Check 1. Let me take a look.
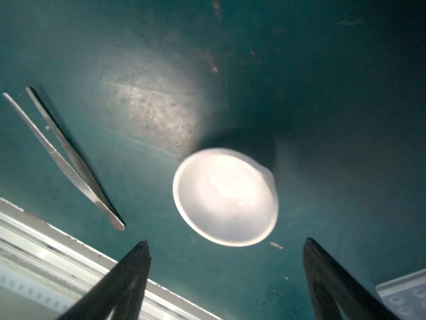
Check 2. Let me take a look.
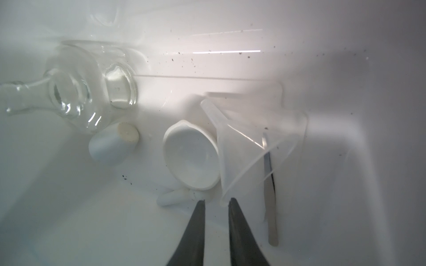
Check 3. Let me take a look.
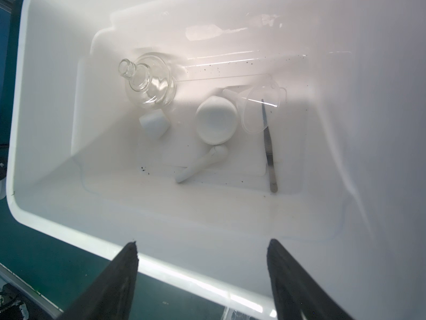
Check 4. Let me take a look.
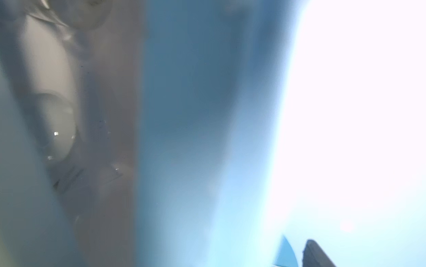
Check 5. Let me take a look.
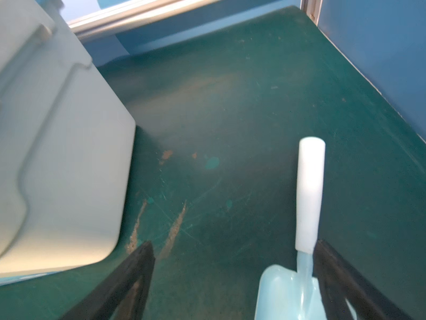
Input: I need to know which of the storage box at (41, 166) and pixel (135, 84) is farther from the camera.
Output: Pixel (135, 84) is further away.
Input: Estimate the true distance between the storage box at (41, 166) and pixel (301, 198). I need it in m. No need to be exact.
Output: 0.21 meters
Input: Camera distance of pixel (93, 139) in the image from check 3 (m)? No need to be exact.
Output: Its depth is about 0.25 meters.
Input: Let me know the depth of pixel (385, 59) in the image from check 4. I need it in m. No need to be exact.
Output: Roughly 0.37 meters.
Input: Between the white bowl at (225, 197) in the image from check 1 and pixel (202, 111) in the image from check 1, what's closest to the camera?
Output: Pixel (202, 111) in the image from check 1 is nearer.
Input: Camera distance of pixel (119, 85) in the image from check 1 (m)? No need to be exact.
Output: It's 0.11 meters away.
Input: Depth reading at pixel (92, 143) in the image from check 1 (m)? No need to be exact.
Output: Depth: 0.13 meters.
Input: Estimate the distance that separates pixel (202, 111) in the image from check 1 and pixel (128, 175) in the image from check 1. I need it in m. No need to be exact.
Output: 0.08 meters
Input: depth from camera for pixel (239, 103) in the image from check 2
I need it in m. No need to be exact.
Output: Its depth is about 0.13 meters.
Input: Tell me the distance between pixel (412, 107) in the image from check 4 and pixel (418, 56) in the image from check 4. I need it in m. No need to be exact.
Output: Best guess: 0.09 meters.
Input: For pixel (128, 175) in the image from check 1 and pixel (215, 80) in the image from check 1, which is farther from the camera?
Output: It's pixel (128, 175) in the image from check 1.
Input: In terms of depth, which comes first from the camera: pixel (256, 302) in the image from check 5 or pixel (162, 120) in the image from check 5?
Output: Pixel (256, 302) in the image from check 5, it seems.
